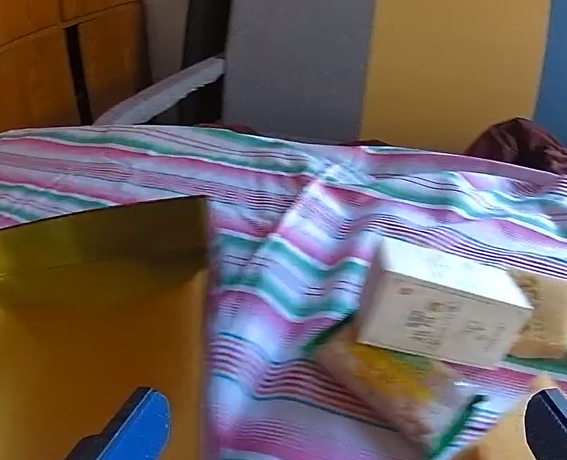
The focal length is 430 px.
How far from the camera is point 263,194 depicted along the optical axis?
448 mm

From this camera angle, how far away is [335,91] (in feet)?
3.168

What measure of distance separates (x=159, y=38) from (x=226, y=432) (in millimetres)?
1498

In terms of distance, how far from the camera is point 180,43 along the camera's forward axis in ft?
4.587

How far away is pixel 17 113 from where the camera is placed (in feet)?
3.266

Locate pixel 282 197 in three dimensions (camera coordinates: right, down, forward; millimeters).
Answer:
(-1, -33, 436)

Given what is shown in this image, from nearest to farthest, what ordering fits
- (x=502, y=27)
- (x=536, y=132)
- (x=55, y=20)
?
1. (x=536, y=132)
2. (x=502, y=27)
3. (x=55, y=20)

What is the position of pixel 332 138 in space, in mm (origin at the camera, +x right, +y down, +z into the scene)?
(114, -222, 1013)

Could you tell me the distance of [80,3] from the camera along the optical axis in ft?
3.559

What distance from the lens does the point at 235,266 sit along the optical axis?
0.354 m

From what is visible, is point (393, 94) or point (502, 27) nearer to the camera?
point (502, 27)

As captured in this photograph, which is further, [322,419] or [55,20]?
[55,20]

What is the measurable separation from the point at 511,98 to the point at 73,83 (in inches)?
47.79

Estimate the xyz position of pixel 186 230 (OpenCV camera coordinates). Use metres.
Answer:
(-0.084, 0.000, 0.366)

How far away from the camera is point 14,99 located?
97.5 centimetres

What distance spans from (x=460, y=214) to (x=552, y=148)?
32.6 centimetres

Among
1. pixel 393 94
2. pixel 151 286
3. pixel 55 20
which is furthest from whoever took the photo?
pixel 55 20

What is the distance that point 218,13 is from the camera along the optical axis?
1.089m

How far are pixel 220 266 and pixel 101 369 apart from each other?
0.132 meters

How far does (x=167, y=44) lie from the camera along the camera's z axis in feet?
4.645

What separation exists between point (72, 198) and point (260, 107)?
670 millimetres

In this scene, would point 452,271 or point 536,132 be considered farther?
point 536,132

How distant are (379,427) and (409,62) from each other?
32.97 inches
